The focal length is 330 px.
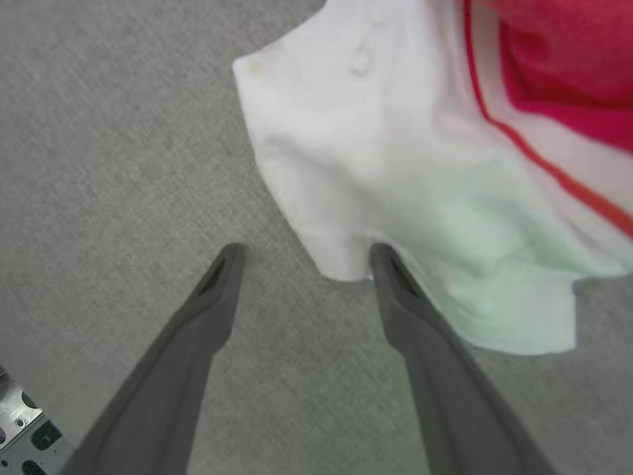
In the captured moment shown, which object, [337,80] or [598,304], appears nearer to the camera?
[337,80]

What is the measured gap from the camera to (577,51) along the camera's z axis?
2.60 inches

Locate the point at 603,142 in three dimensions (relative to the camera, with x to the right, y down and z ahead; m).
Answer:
(0.063, -0.021, 0.070)

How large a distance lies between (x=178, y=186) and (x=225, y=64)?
42 millimetres

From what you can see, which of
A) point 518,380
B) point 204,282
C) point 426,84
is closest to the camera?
point 426,84

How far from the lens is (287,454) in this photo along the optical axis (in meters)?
0.115

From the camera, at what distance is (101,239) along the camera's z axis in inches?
4.29

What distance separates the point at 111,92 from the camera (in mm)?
103

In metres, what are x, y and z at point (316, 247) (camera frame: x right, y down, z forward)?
(0.000, 0.003, 0.100)

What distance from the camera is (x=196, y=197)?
0.345ft

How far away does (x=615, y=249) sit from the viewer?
0.066 meters

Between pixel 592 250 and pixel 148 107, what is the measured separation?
12.7 cm

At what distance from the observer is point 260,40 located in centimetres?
9.9

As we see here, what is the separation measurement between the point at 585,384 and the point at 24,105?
21.8 cm

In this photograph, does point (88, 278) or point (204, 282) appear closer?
point (204, 282)

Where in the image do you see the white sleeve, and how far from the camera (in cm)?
(397,165), 7.5 cm

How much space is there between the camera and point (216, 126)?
0.102 m

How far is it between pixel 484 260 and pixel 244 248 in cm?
7.0
